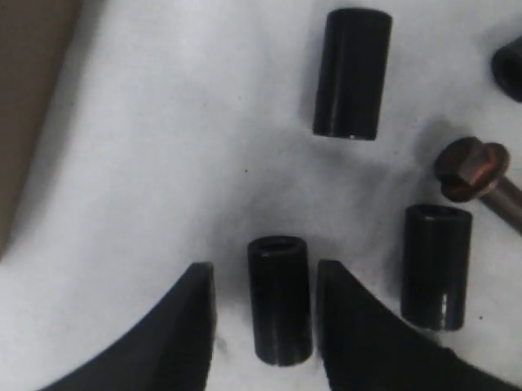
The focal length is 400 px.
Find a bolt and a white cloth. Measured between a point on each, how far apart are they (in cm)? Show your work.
Bolt: pixel (471, 166), depth: about 10.9 cm
White cloth: pixel (180, 154), depth: about 12.0 cm
Offset across the image: about 8.1 cm
Depth offset = 12.0 - 10.9 = 1.1 cm
Total distance = sqrt(offset across the image^2 + depth offset^2) = sqrt(8.1^2 + 1.1^2) = 8.2 cm
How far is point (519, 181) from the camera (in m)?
0.124
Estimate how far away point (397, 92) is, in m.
0.119
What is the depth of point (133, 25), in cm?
11.4
